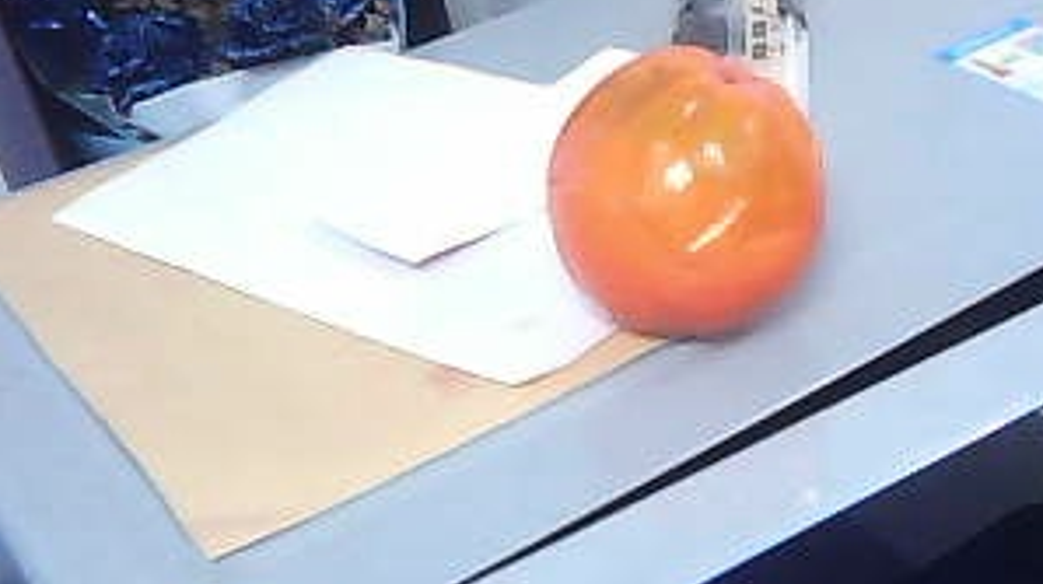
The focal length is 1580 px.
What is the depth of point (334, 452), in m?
0.419
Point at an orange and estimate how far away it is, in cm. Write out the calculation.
Location: (684, 187)
Edge pixels: (588, 94), (790, 297)
Size in the image = sqrt((790 - 588)**2 + (297 - 94)**2) = 286 px
True size ~ 7.7 cm
Depth = focal length * true size / size in the image = 1580 * 7.7 / 286 = 42.5 cm
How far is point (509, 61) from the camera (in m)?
0.610
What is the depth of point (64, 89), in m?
0.727
